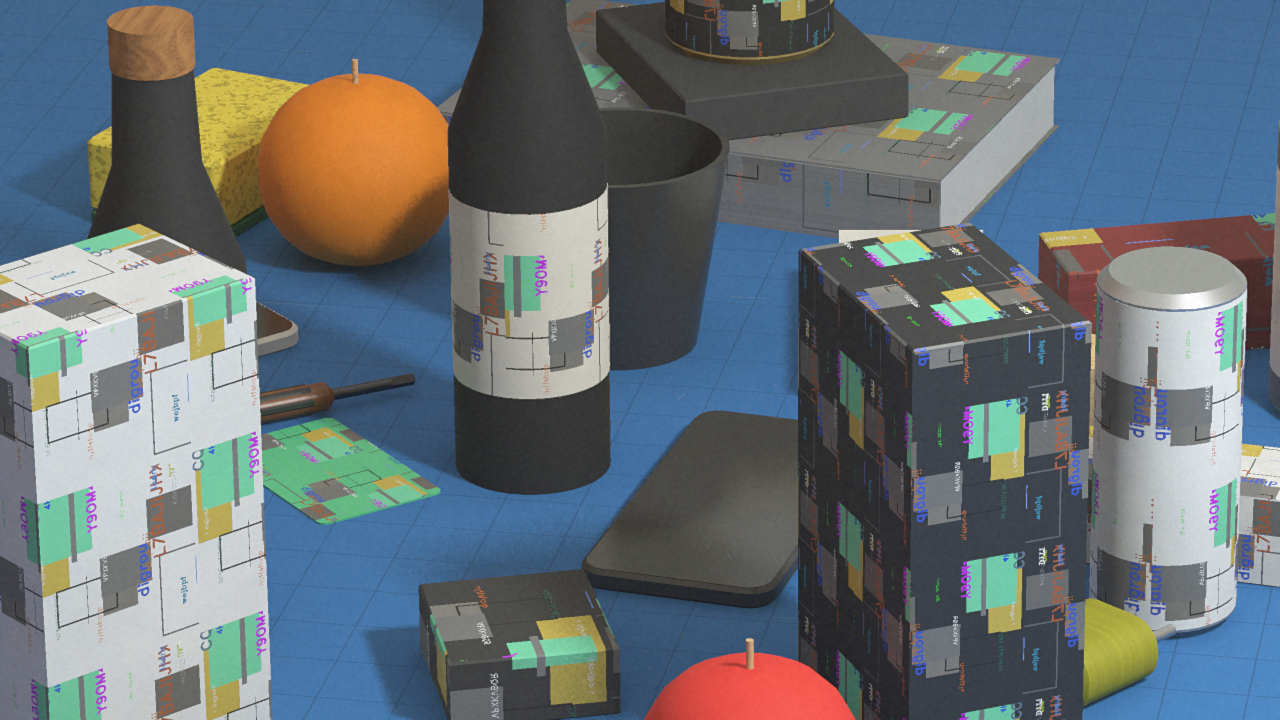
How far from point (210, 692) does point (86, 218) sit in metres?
0.521

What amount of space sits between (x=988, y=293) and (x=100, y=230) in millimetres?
322

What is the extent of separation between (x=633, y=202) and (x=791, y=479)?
0.146 metres

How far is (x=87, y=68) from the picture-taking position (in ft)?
8.484

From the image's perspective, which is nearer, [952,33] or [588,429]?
[588,429]

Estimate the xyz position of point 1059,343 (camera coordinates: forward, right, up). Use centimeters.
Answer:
(185.5, 13.8, 0.5)

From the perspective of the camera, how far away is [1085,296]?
88.31 inches

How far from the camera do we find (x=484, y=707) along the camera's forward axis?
1.961 meters

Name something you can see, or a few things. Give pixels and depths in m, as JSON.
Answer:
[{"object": "box", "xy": [941, 480], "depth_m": 1.857}, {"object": "screwdriver", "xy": [318, 397], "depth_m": 2.211}]

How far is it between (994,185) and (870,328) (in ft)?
1.890

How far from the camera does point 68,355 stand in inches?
72.69

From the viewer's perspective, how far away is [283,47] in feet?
8.561

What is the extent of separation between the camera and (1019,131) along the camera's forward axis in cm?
245.6

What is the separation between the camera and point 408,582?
2074 mm

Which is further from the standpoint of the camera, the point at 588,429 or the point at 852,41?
the point at 852,41

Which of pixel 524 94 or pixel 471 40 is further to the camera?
pixel 471 40

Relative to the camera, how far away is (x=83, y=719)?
189.7 cm

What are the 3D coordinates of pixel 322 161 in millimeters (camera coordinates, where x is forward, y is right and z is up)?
(2315, -131, 82)
